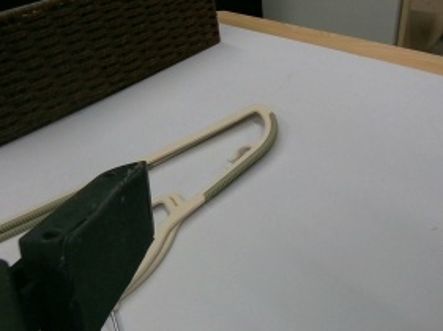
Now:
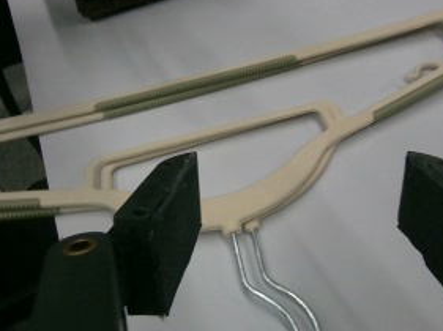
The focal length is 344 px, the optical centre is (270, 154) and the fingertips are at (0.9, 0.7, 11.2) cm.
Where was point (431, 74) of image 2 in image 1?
[246, 154]
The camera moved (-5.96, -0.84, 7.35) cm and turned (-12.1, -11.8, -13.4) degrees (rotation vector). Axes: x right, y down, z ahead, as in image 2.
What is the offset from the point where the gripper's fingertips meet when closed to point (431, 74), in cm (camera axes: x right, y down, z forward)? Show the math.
In image 1: (246, 154)
Lens distortion: small
Corrected for the turn = (246, 154) rotated by (12.1, 11.8, 13.4) degrees = (326, 83)
Parallax in x = 326 - 431 = -105 px
Pixels from centre = 326 - 270 = 56 px
Depth = (focal length * move right - pixels from centre * move ahead) / parallax = (344 * (-5.96) - 56 * 7.35) / (-105) = (-2050.24 - 411.6) / (-105) = -2461.84 / (-105) = 23.4 cm
Right of the camera = (x - centre x) * depth / focal length = (431 - 270) * 23.4 / 344 = 11.0 cm
Down from the camera = (y - centre y) * depth / focal length = (74 - 154) * 23.4 / 344 = -5.4 cm
From the fingertips = (right, down, depth) - fingertips = (11.0, -5.4, 23.4) - (0.9, 0.7, 11.2) = (10.1, -6.1, 12.2) cm
Is that point where the fingertips would close? no
